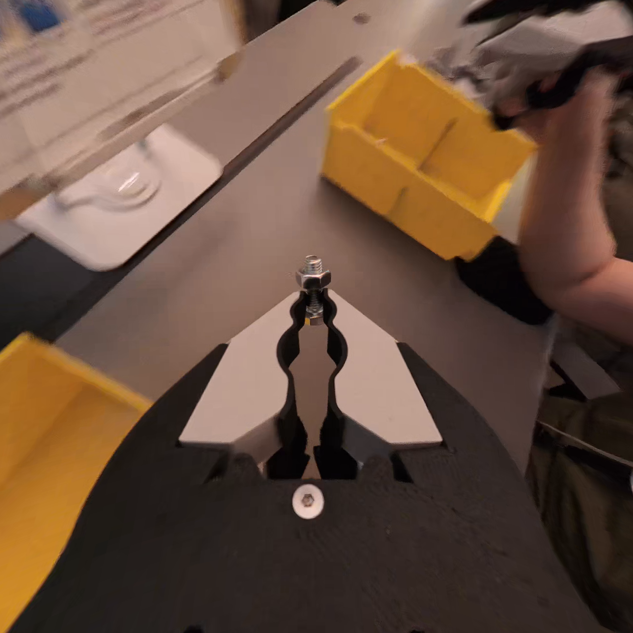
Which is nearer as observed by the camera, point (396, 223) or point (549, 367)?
point (396, 223)

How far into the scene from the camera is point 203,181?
391 mm

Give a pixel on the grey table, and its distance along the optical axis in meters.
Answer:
(239, 239), 0.378 meters

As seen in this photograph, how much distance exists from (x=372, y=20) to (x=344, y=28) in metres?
0.174

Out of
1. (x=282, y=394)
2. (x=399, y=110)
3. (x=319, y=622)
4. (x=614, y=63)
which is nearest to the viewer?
(x=319, y=622)

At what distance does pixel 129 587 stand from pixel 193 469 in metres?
0.020

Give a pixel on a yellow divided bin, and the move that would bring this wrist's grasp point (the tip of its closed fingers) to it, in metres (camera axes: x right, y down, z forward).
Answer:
[421, 154], offset (0.203, -0.298, 0.360)

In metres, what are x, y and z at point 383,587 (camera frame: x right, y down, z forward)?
(0.010, 0.041, 0.040)

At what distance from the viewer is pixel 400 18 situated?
0.722m

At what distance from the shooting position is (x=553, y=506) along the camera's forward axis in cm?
34.9

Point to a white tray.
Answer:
[113, 205]

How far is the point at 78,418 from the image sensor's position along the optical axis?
0.272 metres

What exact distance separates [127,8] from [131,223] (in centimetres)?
20.6

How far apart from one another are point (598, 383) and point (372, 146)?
0.683 metres

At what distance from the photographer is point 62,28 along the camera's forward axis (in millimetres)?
184

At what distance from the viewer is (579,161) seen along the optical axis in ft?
1.000

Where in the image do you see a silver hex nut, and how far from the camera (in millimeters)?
(313,276), 136 millimeters

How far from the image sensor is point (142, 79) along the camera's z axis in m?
0.230

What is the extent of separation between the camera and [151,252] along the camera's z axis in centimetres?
34.5

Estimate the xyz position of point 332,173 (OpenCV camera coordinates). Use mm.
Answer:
(26, -233, 435)

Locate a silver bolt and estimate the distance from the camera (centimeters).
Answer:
(313,308), 14.6 centimeters

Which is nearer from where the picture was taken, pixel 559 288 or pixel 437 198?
pixel 437 198
